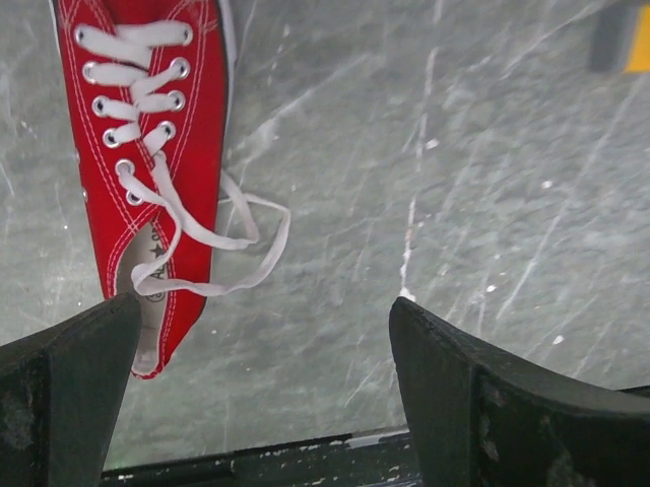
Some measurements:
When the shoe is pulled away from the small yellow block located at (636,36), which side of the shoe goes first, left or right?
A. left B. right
A.
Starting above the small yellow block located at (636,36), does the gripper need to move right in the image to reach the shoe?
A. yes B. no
B.
